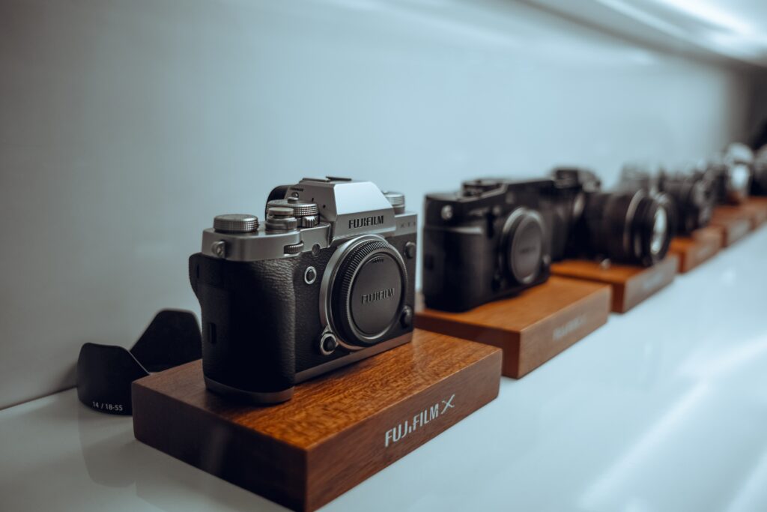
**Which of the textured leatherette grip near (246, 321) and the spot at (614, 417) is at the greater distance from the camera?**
the spot at (614, 417)

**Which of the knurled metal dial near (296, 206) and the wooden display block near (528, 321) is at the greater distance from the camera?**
the wooden display block

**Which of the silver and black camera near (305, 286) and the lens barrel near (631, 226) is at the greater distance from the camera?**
the lens barrel

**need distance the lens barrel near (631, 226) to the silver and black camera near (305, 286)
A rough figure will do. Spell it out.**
seventeen inches

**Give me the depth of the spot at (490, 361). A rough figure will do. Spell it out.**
twenty-four inches

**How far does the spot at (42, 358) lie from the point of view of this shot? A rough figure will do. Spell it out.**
twenty-three inches

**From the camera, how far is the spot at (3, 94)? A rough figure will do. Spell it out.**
twenty-one inches

